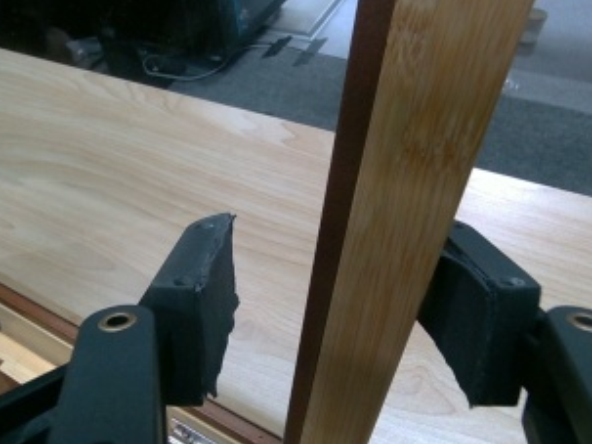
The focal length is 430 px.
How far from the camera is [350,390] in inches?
3.40

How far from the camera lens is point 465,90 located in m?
0.054

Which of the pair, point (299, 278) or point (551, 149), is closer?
point (299, 278)

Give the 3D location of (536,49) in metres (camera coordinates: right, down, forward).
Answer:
(0.898, -0.643, 1.589)

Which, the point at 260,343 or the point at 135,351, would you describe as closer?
the point at 135,351

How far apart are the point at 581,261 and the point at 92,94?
0.443 m

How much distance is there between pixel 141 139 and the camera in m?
0.375

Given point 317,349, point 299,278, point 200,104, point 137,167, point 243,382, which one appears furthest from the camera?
point 200,104

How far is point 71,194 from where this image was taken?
338 mm

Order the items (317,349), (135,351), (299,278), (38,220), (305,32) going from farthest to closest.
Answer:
(305,32) > (38,220) > (299,278) > (317,349) > (135,351)

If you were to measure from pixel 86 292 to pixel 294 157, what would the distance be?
0.185 meters

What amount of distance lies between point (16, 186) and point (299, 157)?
236 millimetres

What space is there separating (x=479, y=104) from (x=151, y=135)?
0.362 m

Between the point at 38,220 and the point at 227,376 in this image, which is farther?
the point at 38,220

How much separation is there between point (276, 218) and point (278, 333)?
0.293 ft

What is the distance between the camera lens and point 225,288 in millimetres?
83

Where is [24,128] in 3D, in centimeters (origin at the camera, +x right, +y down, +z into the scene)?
(-25.7, -8.9, 39.4)

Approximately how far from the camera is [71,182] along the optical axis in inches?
13.62

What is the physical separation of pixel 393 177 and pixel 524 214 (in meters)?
0.284

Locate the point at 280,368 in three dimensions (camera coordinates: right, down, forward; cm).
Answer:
(-0.9, 8.5, 24.5)

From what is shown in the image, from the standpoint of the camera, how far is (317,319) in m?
0.081

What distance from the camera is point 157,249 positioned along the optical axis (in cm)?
30.0

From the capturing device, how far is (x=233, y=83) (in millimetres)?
1543
